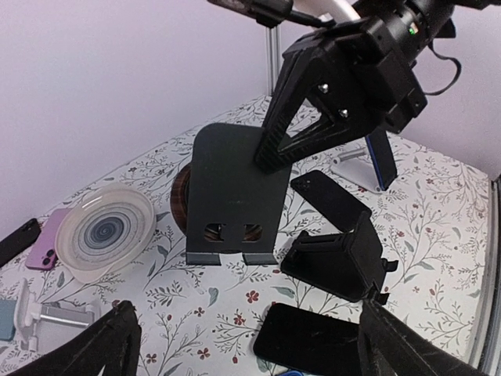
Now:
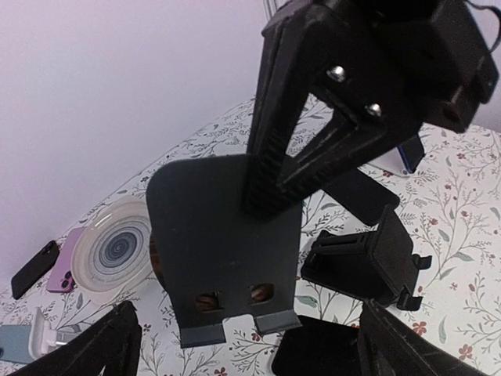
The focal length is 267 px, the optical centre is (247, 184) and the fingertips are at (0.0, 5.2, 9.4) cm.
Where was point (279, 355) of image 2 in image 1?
[260, 338]
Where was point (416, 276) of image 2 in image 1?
[383, 276]
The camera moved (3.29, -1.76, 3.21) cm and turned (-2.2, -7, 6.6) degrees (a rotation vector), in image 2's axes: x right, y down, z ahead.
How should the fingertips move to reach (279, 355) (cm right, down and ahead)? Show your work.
In image 1: (260, 338)
Lens distortion: too large to triangulate
Depth by eye ≈ 23.0 cm
Right of the camera ≈ 3.2 cm
Down from the camera ≈ 17.2 cm
Offset = (right, down, depth) - fingertips = (3.2, 17.2, 23.0) - (0.0, 5.2, 9.4) = (3.2, 12.0, 13.6) cm
Between the fingers? no
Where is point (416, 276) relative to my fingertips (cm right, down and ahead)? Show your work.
In image 1: (383, 276)
Lens distortion: too large to triangulate
Depth by eye ≈ 24.0 cm
Right of the camera ≈ 18.3 cm
Down from the camera ≈ 10.0 cm
Offset = (right, down, depth) - fingertips = (18.3, 10.0, 24.0) - (0.0, 5.2, 9.4) = (18.3, 4.8, 14.6) cm
Between the fingers? no
